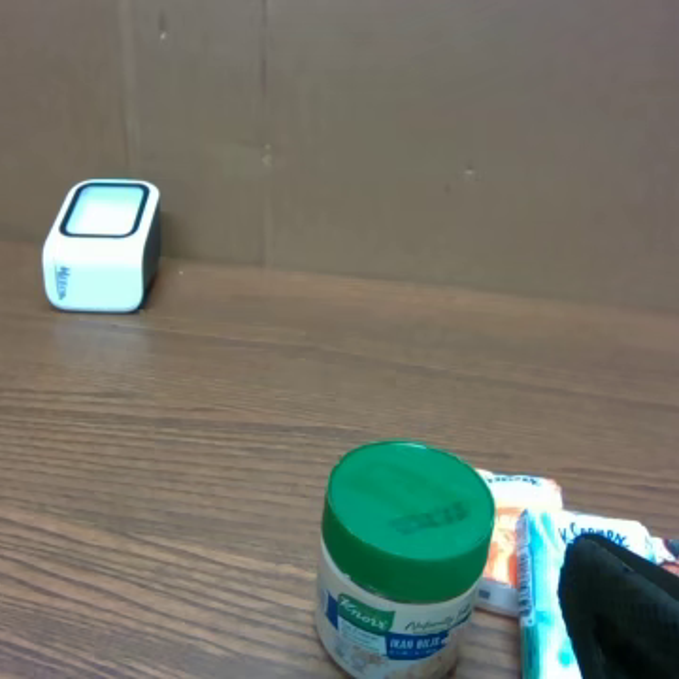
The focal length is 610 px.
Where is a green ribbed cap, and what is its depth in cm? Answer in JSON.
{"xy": [408, 517], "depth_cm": 22.7}
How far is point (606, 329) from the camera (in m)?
0.533
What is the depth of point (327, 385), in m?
0.452
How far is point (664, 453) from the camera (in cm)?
38.8
